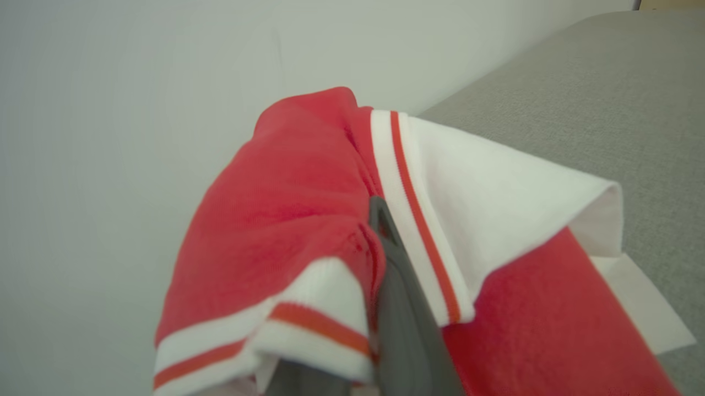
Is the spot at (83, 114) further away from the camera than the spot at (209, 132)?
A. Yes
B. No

B.

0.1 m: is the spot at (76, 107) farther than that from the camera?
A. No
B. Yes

B.

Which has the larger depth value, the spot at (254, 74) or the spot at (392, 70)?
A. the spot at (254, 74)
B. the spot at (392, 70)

B.

